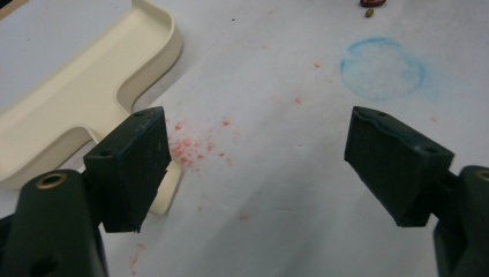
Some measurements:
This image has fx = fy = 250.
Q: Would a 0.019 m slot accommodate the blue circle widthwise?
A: no
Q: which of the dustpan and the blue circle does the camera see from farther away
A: That would be the dustpan.
